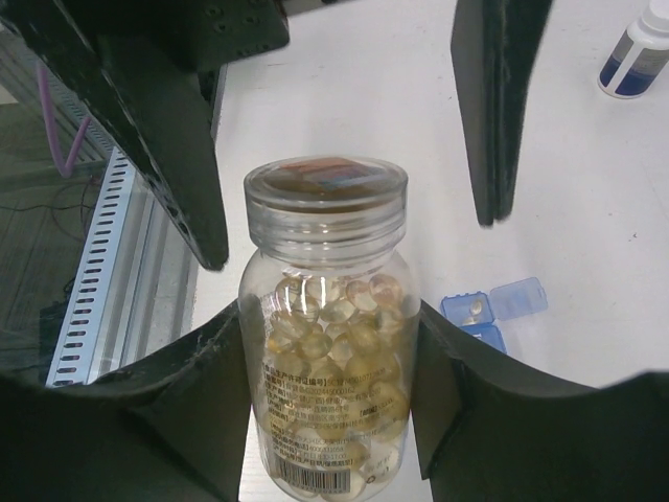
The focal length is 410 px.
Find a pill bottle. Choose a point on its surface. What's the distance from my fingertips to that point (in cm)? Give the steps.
Where the fingertips would meet: at (332, 302), depth ≈ 14.9 cm
Pill bottle: at (330, 300), depth ≈ 9.3 cm
Forward = object depth − fingertip depth = 9.3 − 14.9 = -5.6 cm
Right of the fingertips ≈ 0.0 cm
Down from the fingertips ≈ -0.7 cm
Straight-line distance = √(forward² + right² + down²) = √((-5.6)² + 0.0² + (-0.7)²) = 5.6 cm
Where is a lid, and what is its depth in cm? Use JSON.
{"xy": [319, 209], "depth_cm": 8.4}
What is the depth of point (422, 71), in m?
0.492
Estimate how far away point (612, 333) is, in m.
0.333
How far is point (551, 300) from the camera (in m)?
0.350
